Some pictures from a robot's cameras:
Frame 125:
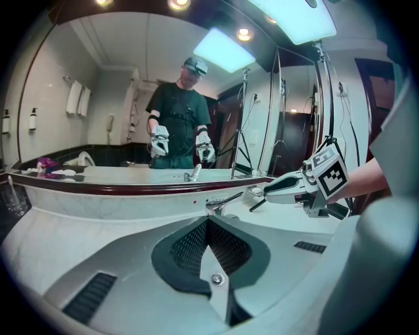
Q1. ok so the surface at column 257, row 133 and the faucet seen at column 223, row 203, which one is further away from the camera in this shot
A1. surface at column 257, row 133

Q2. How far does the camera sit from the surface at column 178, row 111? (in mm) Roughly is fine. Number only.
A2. 736

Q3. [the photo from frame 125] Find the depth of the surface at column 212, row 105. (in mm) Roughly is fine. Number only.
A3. 1865

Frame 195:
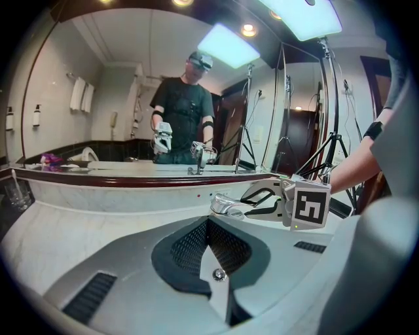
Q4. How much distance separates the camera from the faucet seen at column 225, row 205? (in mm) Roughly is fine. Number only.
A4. 265

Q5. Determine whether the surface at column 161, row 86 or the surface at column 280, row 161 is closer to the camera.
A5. surface at column 161, row 86

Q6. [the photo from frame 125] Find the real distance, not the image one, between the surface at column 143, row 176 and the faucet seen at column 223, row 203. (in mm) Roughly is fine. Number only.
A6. 579

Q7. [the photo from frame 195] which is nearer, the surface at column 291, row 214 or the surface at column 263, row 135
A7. surface at column 291, row 214

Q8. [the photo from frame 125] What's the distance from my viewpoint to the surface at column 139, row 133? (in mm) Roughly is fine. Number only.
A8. 1722

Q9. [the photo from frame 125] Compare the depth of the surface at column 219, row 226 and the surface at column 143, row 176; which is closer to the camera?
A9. surface at column 219, row 226

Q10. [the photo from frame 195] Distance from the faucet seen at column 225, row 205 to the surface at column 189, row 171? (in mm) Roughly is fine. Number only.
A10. 309

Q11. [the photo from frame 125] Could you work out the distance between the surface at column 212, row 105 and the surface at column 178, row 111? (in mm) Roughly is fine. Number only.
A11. 1425

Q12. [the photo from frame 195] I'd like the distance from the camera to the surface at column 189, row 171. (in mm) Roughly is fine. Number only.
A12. 523

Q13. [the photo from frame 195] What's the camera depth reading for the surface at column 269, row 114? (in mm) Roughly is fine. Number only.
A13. 843

